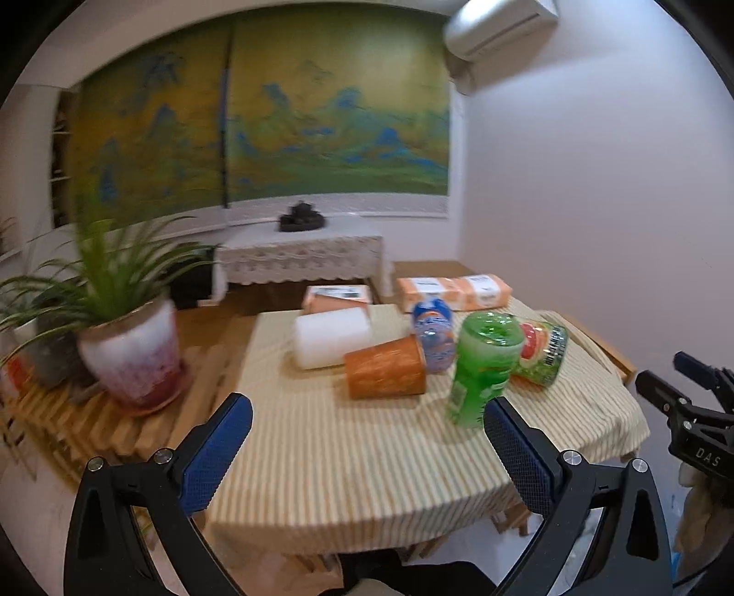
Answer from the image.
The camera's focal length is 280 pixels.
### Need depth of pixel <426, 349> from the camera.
about 0.364 meters

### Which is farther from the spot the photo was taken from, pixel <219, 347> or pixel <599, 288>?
pixel <599, 288>

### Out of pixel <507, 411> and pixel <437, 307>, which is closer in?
pixel <507, 411>

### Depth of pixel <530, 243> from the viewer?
about 1.202 meters

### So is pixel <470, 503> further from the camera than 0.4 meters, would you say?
nope

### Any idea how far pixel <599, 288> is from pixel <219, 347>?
about 1.205 meters

